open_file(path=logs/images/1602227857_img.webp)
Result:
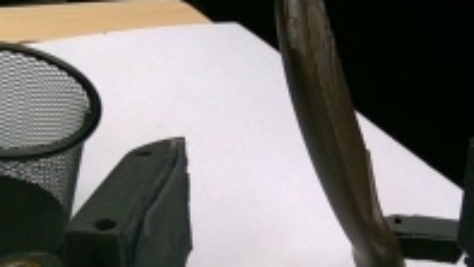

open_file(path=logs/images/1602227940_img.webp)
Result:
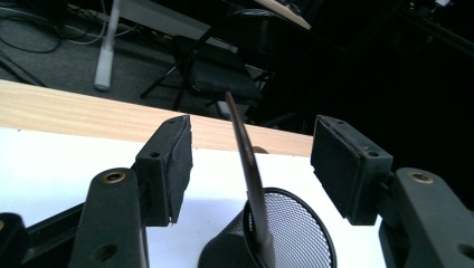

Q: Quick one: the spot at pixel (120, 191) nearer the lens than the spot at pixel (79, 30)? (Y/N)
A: Y.
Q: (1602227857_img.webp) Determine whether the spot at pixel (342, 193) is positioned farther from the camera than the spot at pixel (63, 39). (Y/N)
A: N.
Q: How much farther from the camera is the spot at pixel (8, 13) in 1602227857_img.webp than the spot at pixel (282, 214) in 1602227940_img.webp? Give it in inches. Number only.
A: 11.9
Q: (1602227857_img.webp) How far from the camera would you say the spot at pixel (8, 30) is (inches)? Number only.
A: 20.2
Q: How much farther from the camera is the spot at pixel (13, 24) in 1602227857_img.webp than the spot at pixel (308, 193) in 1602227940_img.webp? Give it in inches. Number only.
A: 4.4
